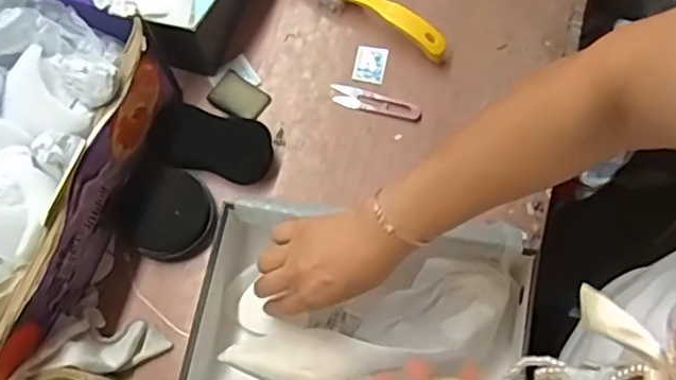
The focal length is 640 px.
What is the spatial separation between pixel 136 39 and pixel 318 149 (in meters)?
0.221

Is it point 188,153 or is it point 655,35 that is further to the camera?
point 188,153

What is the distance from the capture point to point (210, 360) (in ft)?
2.066

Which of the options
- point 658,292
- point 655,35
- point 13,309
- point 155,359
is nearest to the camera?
point 655,35

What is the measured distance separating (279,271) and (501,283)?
20.3cm

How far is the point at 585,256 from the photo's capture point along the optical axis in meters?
1.267

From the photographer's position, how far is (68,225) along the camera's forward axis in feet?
1.877

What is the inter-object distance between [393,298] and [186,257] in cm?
22.2

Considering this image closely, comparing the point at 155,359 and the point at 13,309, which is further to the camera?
the point at 155,359

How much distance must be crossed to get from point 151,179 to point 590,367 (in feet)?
1.529

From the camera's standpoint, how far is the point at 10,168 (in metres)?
0.554

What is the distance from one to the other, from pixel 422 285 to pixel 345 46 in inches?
12.20

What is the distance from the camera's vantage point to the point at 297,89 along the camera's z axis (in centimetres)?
73.2

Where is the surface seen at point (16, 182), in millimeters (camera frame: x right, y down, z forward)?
(-270, -7, 552)

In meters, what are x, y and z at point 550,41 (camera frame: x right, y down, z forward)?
(0.248, -0.173, 0.736)

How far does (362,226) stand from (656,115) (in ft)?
0.767

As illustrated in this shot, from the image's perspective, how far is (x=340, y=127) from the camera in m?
0.717

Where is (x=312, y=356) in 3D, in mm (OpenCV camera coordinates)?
(-21, 141, 548)

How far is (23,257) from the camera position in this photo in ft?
1.780

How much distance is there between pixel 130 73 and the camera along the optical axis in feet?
1.919

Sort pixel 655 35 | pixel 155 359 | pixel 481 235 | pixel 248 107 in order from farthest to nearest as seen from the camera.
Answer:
pixel 248 107, pixel 155 359, pixel 481 235, pixel 655 35

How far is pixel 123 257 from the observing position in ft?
2.198
